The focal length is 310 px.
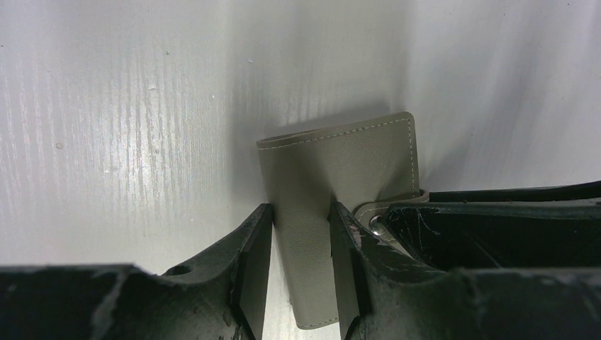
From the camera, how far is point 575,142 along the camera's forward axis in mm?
188

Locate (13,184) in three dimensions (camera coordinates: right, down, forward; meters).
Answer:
(-0.121, 0.006, 0.125)

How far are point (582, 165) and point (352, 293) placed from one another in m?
0.208

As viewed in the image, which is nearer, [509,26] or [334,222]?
[334,222]

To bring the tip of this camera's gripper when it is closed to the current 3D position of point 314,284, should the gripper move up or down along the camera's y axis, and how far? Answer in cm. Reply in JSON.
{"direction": "down", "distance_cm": 4.0}

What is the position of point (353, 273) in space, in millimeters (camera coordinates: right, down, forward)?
(12, 25, 76)

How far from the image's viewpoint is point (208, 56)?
12.9 centimetres

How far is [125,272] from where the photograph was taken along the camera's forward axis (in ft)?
0.116

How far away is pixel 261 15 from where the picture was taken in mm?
130

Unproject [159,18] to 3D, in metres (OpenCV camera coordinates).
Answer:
(-0.058, -0.061, 0.121)

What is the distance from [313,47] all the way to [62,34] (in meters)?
0.099

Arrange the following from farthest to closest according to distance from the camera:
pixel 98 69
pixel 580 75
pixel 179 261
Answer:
pixel 580 75, pixel 179 261, pixel 98 69

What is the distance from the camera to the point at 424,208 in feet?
0.411

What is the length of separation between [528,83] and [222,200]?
0.581 ft

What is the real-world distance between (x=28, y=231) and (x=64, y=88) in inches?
2.55

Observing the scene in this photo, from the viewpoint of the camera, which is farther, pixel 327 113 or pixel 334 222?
pixel 327 113

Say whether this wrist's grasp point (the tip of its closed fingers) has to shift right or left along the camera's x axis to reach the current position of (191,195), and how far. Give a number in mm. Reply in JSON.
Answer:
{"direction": "left", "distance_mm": 51}

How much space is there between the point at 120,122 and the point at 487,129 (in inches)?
7.33

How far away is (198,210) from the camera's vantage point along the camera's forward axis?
14.6 cm

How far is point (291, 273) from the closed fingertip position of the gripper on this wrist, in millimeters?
34

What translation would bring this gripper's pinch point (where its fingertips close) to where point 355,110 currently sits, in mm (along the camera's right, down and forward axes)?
(27, -48, 1)

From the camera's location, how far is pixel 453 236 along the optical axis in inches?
4.67

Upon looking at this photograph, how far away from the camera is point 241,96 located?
137mm

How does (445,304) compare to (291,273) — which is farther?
(291,273)

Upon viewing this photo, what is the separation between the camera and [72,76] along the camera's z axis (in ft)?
0.393

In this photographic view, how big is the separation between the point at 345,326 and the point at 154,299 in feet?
0.231

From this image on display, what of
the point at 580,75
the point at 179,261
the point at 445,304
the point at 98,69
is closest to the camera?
the point at 445,304
